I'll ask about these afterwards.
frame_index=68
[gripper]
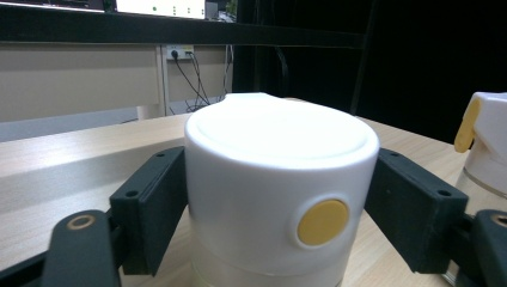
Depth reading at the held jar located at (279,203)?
~6.3 centimeters
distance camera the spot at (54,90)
~118.4 centimeters
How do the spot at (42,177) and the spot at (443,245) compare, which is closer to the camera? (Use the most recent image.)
the spot at (443,245)
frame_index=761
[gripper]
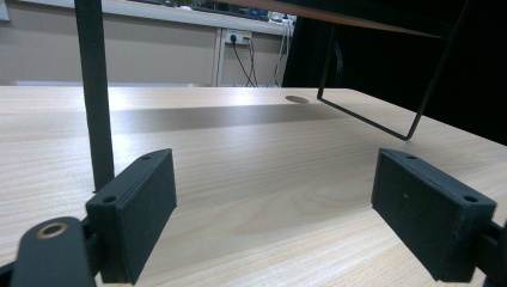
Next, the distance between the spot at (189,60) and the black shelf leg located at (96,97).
~144.2 centimeters
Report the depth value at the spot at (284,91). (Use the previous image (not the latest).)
~136.0 centimeters
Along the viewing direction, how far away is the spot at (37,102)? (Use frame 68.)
~115.4 centimeters
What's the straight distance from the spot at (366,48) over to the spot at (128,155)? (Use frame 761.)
~125.9 centimeters
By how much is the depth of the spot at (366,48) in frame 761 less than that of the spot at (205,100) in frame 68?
56.3 centimeters
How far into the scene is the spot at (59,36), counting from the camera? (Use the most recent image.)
~114.6 centimeters
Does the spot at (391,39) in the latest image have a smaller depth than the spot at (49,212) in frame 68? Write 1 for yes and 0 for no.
0
